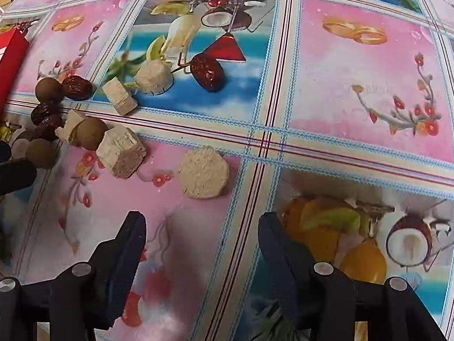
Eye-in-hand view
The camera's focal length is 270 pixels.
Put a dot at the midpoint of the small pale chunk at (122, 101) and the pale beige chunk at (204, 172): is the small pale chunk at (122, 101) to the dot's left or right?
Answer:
left
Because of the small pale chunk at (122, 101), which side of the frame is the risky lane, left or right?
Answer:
left
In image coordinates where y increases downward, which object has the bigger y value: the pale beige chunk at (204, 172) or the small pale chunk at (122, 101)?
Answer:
the pale beige chunk
